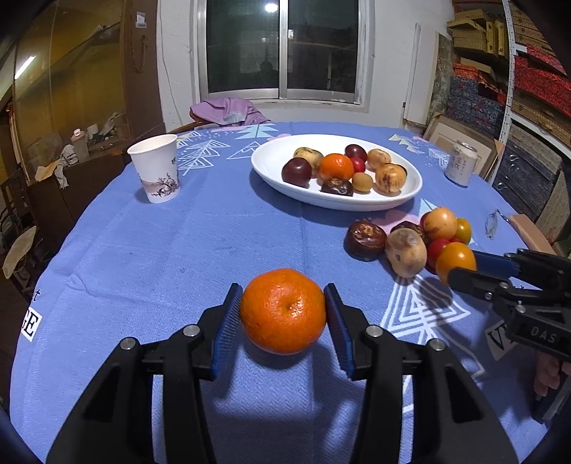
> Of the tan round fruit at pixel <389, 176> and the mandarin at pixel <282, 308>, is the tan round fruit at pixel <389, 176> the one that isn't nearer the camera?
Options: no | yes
yes
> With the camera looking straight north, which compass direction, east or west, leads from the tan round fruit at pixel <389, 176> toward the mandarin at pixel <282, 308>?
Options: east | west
west
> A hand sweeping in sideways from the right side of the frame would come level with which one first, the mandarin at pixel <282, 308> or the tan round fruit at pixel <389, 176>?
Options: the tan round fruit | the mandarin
the tan round fruit
